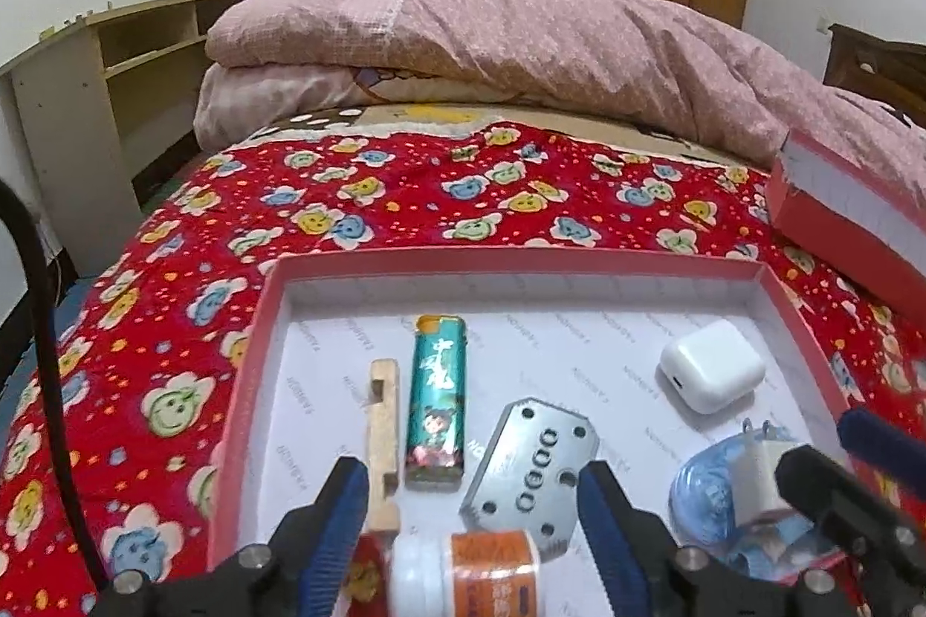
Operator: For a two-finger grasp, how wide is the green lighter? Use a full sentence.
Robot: Side to side, the width of the green lighter is about 0.9 in.
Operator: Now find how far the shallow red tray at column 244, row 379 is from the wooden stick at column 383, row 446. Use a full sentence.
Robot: The actual distance between the wooden stick and the shallow red tray is close to 2.4 in.
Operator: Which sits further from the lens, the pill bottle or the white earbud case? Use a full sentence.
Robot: Of the white earbud case and the pill bottle, the camera is farther from the white earbud case.
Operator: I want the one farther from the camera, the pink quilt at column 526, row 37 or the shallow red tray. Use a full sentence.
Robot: In this photo, of the pink quilt and the shallow red tray, the more distant one is the pink quilt.
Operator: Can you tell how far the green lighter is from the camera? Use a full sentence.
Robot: The range from the camera to the green lighter is 7.2 in.
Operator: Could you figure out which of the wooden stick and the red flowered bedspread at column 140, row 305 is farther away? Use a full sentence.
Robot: Depth comparison of the wooden stick and the red flowered bedspread: the farther is the red flowered bedspread.
